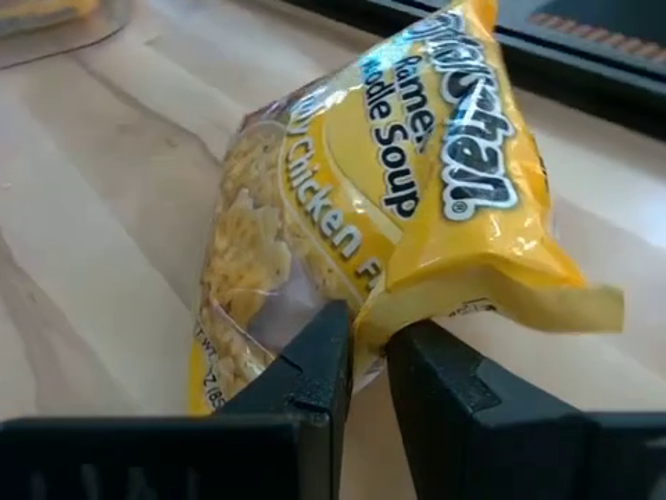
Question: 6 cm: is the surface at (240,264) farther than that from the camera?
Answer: yes

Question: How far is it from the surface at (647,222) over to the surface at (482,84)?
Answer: 9.8 cm

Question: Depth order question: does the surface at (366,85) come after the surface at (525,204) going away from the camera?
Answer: yes

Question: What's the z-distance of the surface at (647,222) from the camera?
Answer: 16.1 cm

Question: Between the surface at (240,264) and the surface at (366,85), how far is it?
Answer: 6.1 cm

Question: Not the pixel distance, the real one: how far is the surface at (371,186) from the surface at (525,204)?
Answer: 3.6 cm

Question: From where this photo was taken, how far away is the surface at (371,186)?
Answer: 10.9 cm

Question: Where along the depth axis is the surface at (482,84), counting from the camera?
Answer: 10.9 cm

